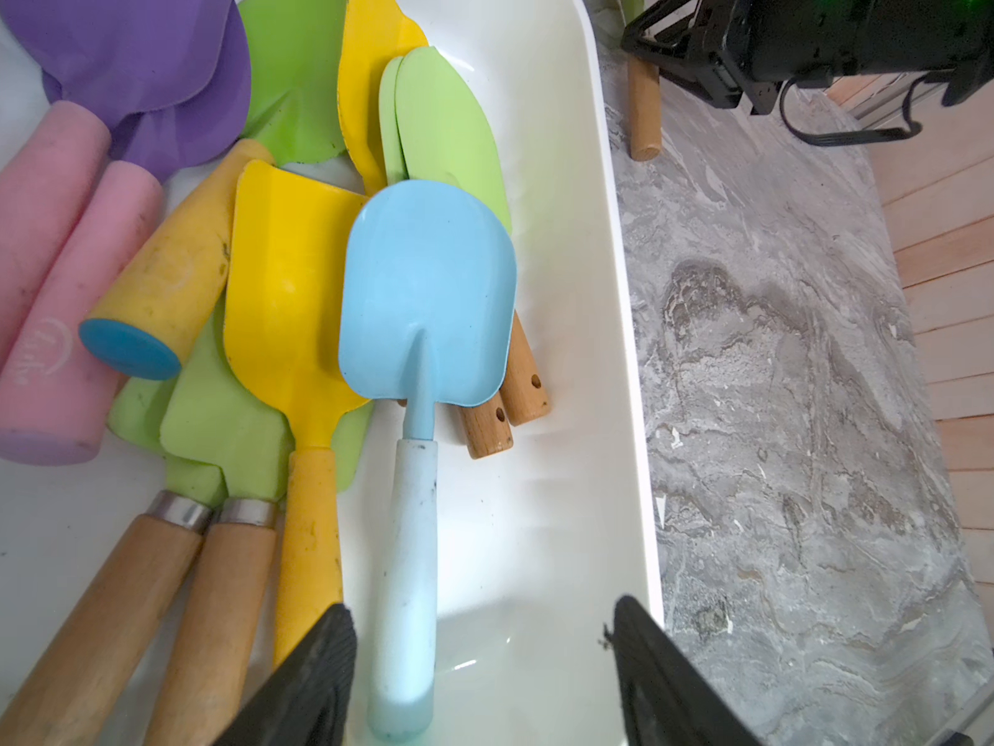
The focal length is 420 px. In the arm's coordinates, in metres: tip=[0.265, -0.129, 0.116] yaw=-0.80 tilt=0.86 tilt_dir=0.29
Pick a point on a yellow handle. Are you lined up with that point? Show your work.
Yellow handle: at (310, 555)
Where the gripper would land, going straight down: (402, 578)
Offset right in the picture: about -0.030 m
Offset up in the picture: about 0.008 m
Picture right, in the arm's axes = (cos(yaw), sin(yaw)) = (cos(-0.80), sin(-0.80)) = (0.697, -0.717)
Picture up, in the arm's axes = (-sin(yaw), cos(yaw)) = (0.717, 0.697)
Move = offset right * picture right + offset up * picture up = -0.030 * (0.697, -0.717) + 0.008 * (0.717, 0.697) = (-0.015, 0.027) m
Target = tip + move = (0.265, -0.129) + (-0.015, 0.027) = (0.250, -0.102) m
Distance to move = sqrt((-0.015)^2 + 0.027^2) = 0.031 m
Lined up (within 0.02 m)? 0.031 >= 0.02, so no
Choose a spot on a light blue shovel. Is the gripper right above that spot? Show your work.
Light blue shovel: at (430, 255)
Where the gripper would land, going straight down: (402, 578)
Offset right in the picture: about 0.002 m
Offset up in the picture: about 0.114 m
Picture right, in the arm's axes = (cos(yaw), sin(yaw)) = (cos(-0.80), sin(-0.80)) = (0.697, -0.717)
Picture up, in the arm's axes = (-sin(yaw), cos(yaw)) = (0.717, 0.697)
Move = offset right * picture right + offset up * picture up = 0.002 * (0.697, -0.717) + 0.114 * (0.717, 0.697) = (0.083, 0.078) m
Target = tip + move = (0.265, -0.129) + (0.083, 0.078) = (0.348, -0.051) m
Distance to move = sqrt(0.083^2 + 0.078^2) = 0.114 m
Lined up (within 0.02 m)? 0.114 >= 0.02, so no
